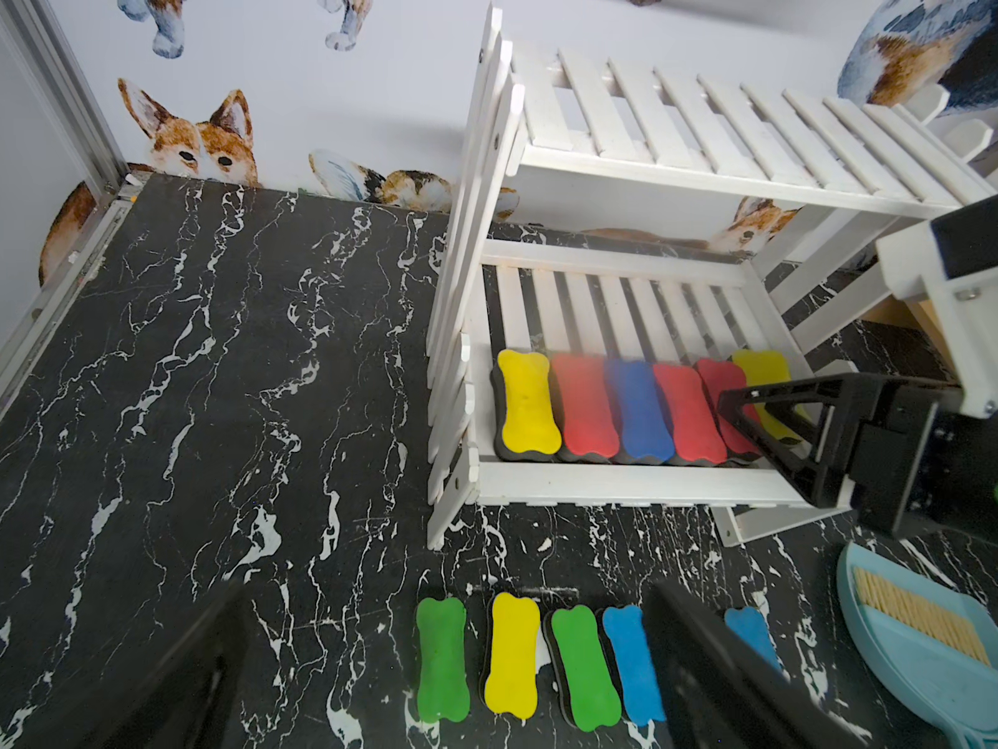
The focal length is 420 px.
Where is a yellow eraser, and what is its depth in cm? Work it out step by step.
Pixel: (510, 688)
Opposite edges: (490, 655), (535, 656)
Apparent size = √((535 - 490)² + (656 - 655)²) = 45 px
Real size ≈ 3.4 cm
Distance = focal length · real size / apparent size = 420 · 3.4 / 45 = 31.7 cm
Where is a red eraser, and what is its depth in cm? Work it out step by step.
Pixel: (693, 425)
Opposite edges: (677, 365), (704, 460)
Apparent size = √((704 - 677)² + (460 - 365)²) = 99 px
Real size ≈ 6.7 cm
Distance = focal length · real size / apparent size = 420 · 6.7 / 99 = 28.4 cm
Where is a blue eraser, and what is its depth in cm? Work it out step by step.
Pixel: (647, 443)
Opposite edges: (629, 361), (651, 462)
Apparent size = √((651 - 629)² + (462 - 361)²) = 103 px
Real size ≈ 6.9 cm
Distance = focal length · real size / apparent size = 420 · 6.9 / 103 = 28.1 cm
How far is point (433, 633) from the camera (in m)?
0.307
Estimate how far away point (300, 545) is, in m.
0.343
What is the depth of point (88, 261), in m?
0.464
